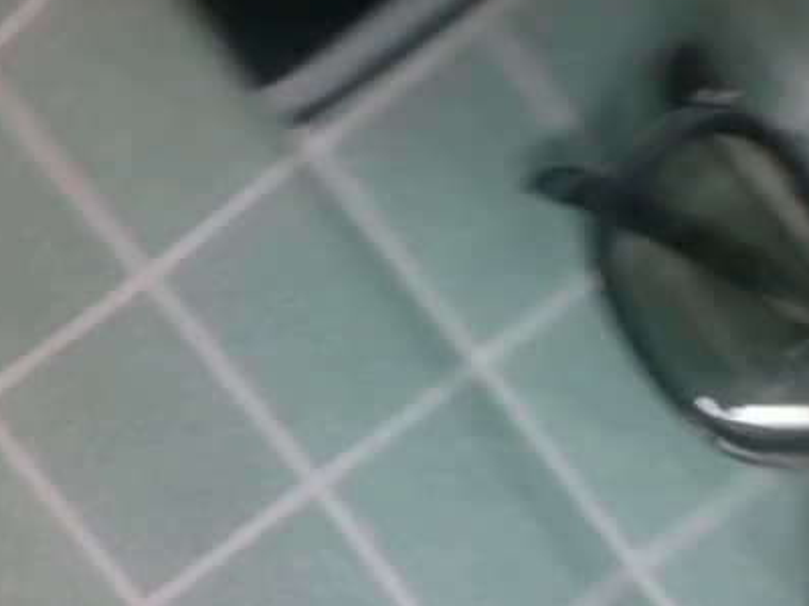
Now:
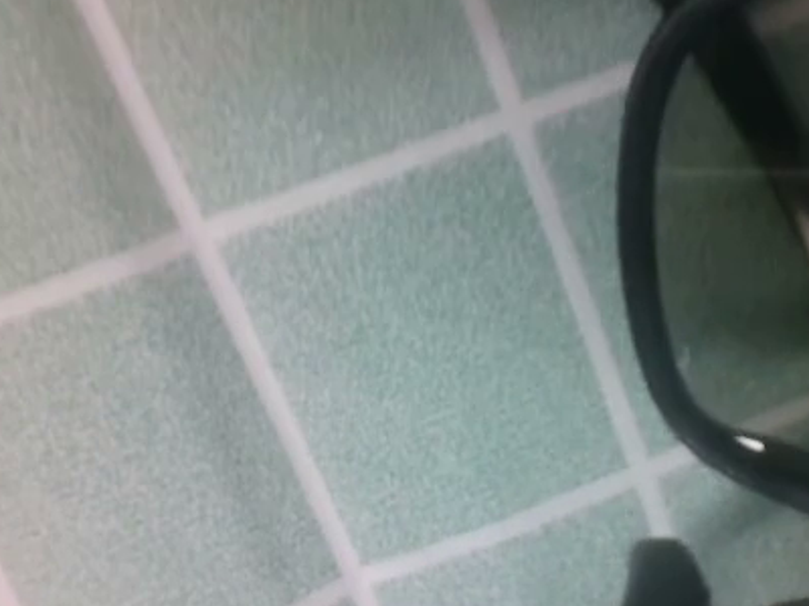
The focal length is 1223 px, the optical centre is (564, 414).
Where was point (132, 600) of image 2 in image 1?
out of view
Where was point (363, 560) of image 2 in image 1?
[632, 547]
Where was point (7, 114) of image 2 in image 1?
[357, 319]
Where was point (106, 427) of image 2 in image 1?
[454, 495]
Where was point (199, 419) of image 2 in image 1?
[508, 476]
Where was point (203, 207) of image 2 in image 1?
[479, 342]
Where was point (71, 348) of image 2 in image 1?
[423, 450]
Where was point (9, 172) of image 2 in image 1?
[365, 353]
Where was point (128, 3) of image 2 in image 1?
[410, 234]
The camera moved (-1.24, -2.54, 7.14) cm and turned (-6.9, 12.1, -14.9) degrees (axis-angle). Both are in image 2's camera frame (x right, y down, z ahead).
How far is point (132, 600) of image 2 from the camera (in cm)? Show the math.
In image 1: out of view, so can't triangulate
Depth by eye ≈ 15.5 cm
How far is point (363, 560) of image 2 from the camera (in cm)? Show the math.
In image 1: (632, 547)
Lens distortion: small
Corrected for the turn = (632, 547) rotated by (6.9, -12.1, 14.9) degrees = (357, 380)
Parallax in y = 380 − 560 = -180 px
Pixels from centre = 380 − 414 = -34 px
Depth = (focal length × move down − pixels from centre × move ahead) ÷ parallax = (1223 × (-2.54) − (-34) × 7.14) ÷ (-180) = (-3106.42 − (-242.76)) ÷ (-180) = -2863.66 ÷ (-180) = 15.9 cm
